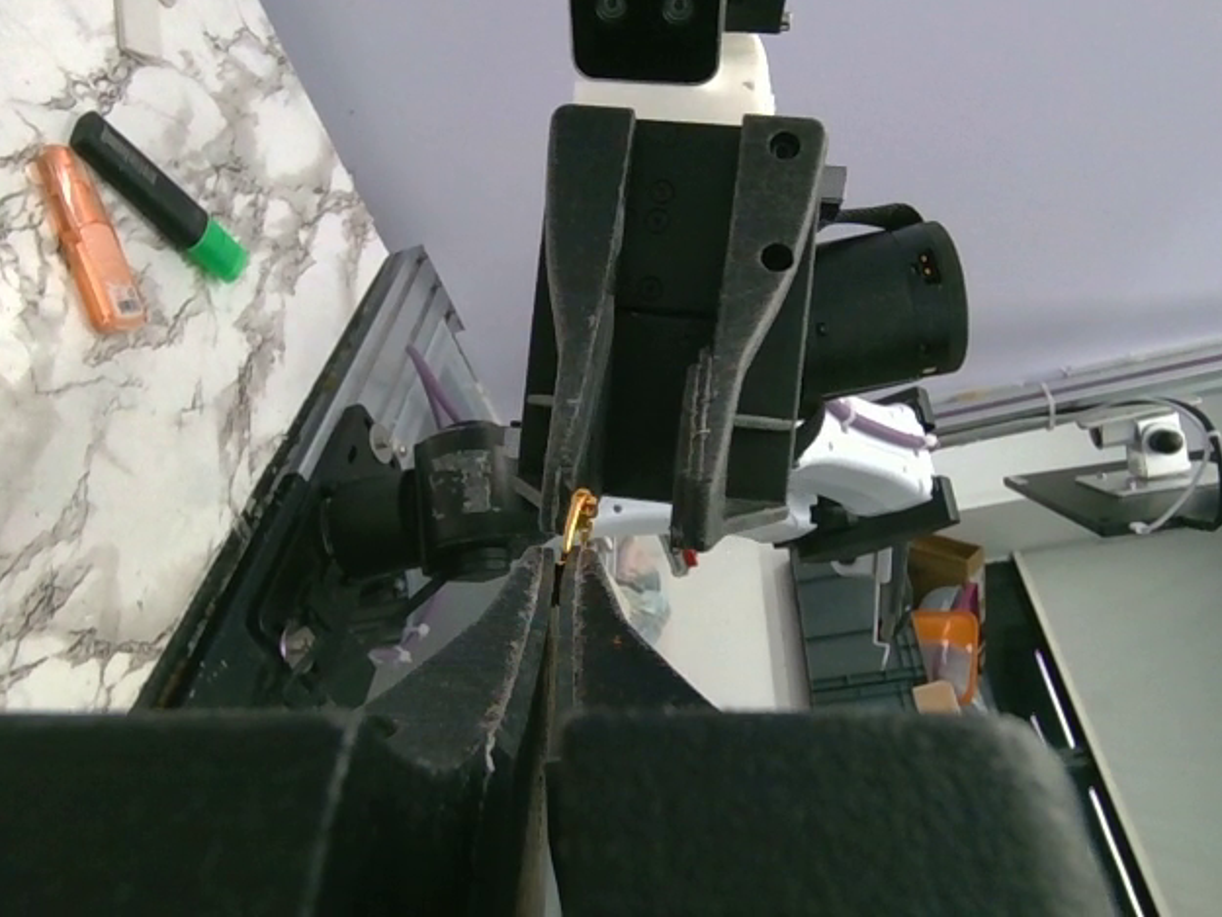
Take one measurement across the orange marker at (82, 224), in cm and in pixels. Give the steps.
Real size ≈ 8.5 cm
Edge pixels: (52, 145), (123, 330)
Size in the image = √((123 - 52)² + (330 - 145)²) = 198 px
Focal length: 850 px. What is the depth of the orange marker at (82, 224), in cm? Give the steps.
Depth = focal length · real size / size in the image = 850 · 8.5 / 198 = 36.5 cm
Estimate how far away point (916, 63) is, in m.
0.616
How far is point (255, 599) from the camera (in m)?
0.453
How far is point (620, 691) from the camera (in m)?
0.082
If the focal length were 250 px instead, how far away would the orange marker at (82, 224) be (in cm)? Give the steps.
Depth = focal length · real size / size in the image = 250 · 8.5 / 198 = 10.7 cm
